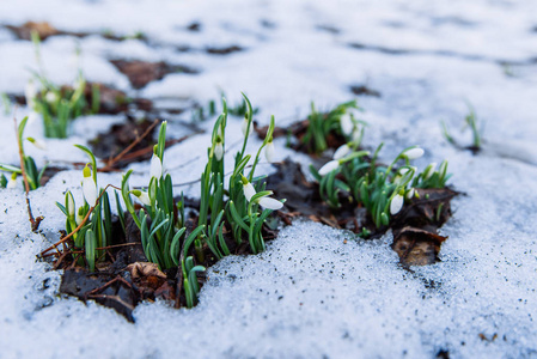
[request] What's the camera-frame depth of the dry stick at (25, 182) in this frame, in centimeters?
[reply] Approx. 55 centimeters
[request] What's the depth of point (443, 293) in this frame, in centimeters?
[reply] Approx. 49 centimeters
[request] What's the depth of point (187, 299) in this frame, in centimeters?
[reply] Approx. 46 centimeters
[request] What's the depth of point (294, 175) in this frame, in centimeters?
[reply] Approx. 67 centimeters
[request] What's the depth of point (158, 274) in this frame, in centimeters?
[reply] Approx. 49 centimeters
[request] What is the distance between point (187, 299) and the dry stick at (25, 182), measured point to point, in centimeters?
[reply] Approx. 22 centimeters
